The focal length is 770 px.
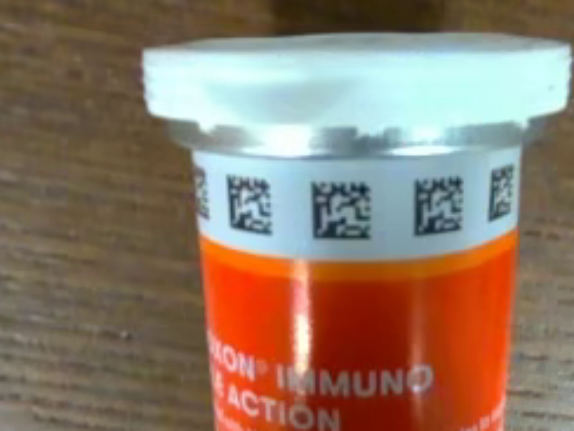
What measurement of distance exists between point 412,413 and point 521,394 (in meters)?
0.037

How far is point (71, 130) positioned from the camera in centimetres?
9.1

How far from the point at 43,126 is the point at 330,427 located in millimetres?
51

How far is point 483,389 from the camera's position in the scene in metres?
0.063

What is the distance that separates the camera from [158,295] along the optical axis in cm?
9.4

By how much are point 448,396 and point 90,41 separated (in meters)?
0.055

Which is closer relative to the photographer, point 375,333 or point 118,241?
point 375,333

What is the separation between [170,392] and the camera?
9.6cm

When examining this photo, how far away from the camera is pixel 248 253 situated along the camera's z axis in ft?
0.200

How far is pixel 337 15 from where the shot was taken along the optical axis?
0.085m

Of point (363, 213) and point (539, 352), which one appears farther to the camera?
point (539, 352)

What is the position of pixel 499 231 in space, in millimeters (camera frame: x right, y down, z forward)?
(17, 1, 61)

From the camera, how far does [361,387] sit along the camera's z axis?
0.060 m

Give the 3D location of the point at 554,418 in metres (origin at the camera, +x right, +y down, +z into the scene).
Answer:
(0.034, 0.026, 0.092)

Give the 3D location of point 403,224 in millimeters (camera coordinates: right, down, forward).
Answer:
(9, 1, 57)

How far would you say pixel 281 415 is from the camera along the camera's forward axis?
6.2 centimetres

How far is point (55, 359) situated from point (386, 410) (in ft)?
0.165

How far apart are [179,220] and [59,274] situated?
0.053 feet

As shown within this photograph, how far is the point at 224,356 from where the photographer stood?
0.215 feet

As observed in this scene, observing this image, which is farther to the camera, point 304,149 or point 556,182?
point 556,182

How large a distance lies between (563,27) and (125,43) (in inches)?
1.90
